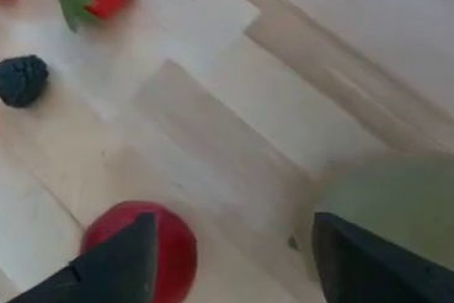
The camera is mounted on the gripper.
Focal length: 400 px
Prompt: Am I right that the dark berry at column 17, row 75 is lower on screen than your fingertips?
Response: No.

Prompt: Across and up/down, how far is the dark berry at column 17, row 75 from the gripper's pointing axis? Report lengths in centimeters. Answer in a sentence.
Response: The in-plane displacement from the gripper axis to the dark berry at column 17, row 75 amounts to 9.8 cm left and 2.9 cm up.

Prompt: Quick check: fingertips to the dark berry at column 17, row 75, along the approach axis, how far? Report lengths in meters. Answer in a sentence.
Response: The gripper's remaining advance to be level with the dark berry at column 17, row 75 is 0.093 m.

